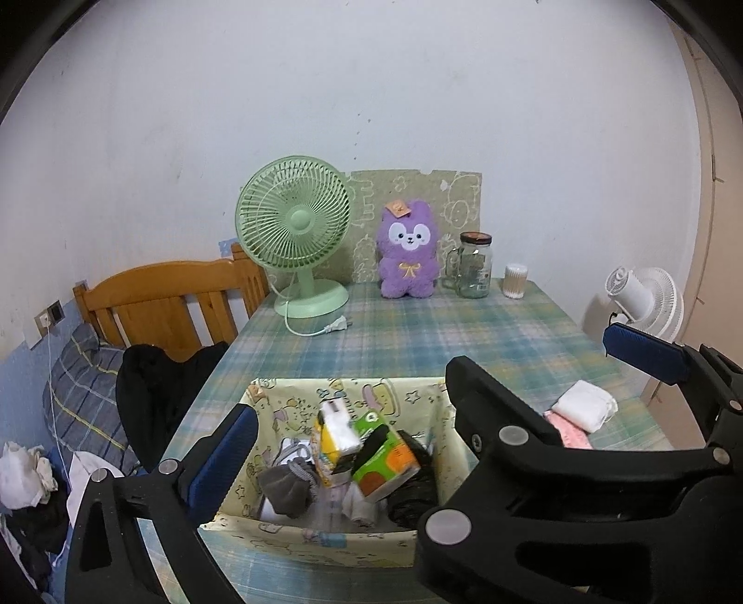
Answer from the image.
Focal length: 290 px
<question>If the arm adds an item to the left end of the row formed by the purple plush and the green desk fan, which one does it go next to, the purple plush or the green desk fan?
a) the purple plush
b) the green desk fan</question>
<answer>b</answer>
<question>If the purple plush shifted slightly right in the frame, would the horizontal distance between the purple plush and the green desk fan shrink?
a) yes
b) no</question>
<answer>b</answer>
